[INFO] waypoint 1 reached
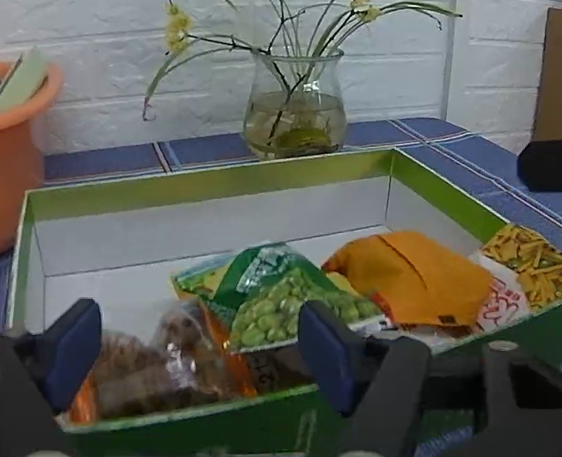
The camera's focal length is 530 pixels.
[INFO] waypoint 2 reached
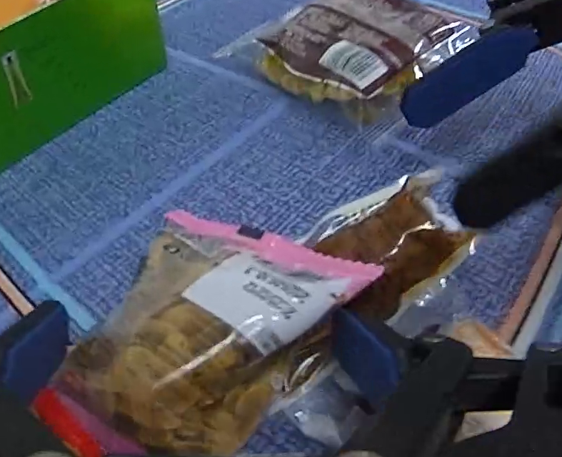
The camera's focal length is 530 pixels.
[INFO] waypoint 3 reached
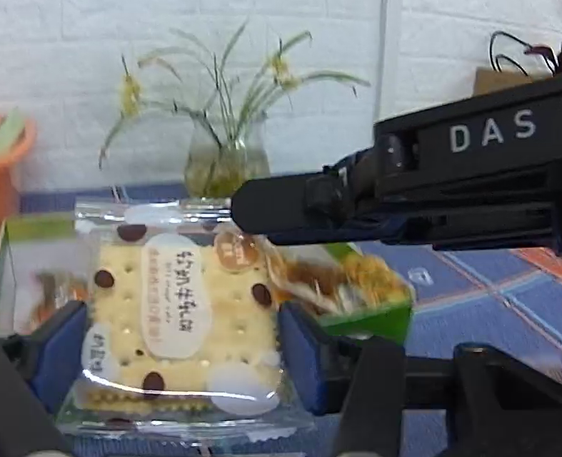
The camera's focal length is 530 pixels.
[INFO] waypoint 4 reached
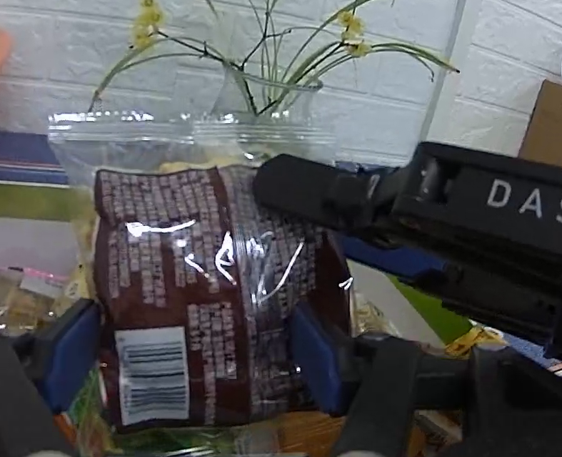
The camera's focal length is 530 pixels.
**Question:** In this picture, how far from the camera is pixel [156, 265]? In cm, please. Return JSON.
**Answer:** {"estimate_cm": 14.2}

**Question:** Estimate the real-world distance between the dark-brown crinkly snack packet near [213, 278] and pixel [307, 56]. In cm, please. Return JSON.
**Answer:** {"estimate_cm": 41.1}

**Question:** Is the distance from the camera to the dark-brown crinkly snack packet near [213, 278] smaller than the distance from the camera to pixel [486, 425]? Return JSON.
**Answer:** {"estimate": false}

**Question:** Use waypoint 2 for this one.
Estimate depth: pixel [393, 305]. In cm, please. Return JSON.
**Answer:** {"estimate_cm": 16.2}

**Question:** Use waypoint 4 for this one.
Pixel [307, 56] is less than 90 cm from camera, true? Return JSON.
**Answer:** {"estimate": true}

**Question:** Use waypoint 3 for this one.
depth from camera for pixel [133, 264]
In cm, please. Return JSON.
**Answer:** {"estimate_cm": 15.8}

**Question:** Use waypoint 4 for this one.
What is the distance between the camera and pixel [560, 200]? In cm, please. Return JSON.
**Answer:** {"estimate_cm": 9.2}

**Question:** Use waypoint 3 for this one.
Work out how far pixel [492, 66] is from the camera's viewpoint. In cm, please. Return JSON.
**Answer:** {"estimate_cm": 87.7}

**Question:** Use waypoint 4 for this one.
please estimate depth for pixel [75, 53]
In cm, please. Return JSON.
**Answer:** {"estimate_cm": 49.1}

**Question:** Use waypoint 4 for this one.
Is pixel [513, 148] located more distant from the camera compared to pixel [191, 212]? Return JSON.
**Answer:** {"estimate": true}

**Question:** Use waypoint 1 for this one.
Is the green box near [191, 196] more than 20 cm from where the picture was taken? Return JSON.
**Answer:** {"estimate": true}

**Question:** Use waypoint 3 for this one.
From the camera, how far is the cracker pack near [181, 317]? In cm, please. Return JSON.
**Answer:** {"estimate_cm": 14.9}

